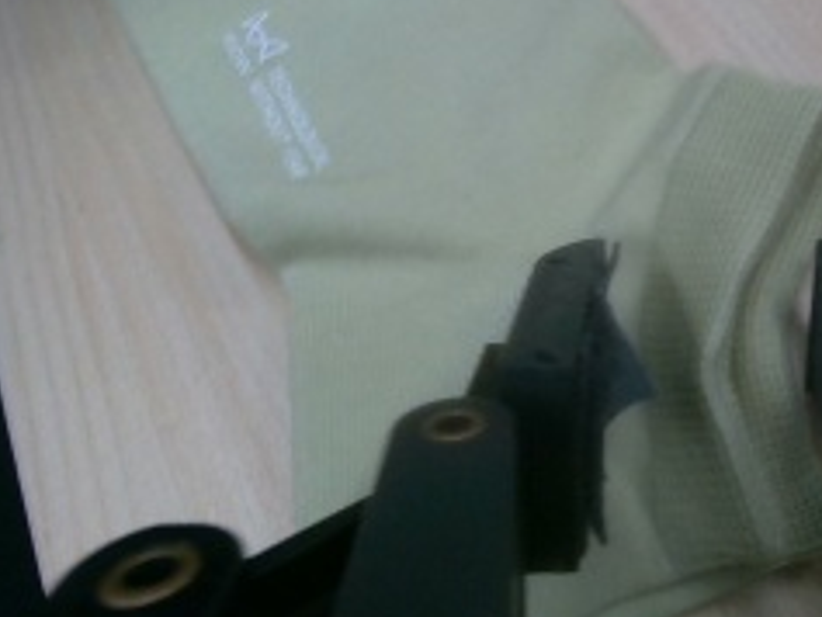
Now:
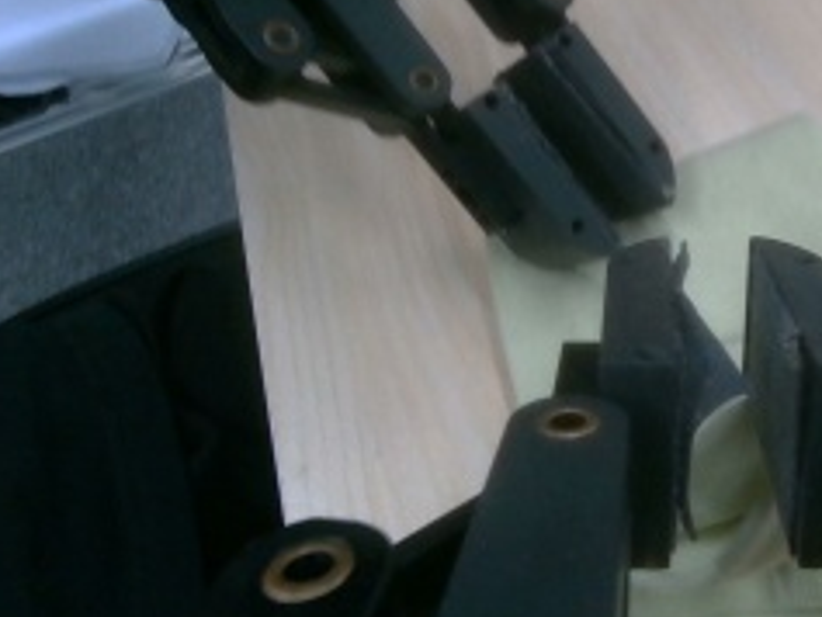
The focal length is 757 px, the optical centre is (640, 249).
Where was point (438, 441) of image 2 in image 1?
[149, 192]
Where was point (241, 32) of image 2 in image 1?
moved
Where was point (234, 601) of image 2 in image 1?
on the gripper
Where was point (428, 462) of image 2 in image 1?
[138, 213]
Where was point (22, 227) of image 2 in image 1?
out of view
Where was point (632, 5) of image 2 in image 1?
out of view
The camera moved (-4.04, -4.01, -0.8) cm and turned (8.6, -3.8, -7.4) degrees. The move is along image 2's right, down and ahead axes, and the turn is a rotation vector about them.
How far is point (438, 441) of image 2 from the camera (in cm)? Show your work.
Match in image 1: (149, 192)
Lens distortion: small
Corrected for the turn = (149, 192) rotated by (-8.6, 3.8, 7.4) degrees = (224, 249)
Disparity in x = 224 - 438 = -214 px
Pixels from centre = 224 - 640 = -416 px
Depth = (focal length * move right - pixels from centre * move ahead) / disparity = (757 * (-4.04) - (-416) * (-0.8)) / (-214) = (-3058.28 - 332.8) / (-214) = -3391.08 / (-214) = 15.8 cm
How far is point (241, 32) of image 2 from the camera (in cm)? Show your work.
Match in image 1: it moved, so can't triangulate
Depth ≈ 11.4 cm
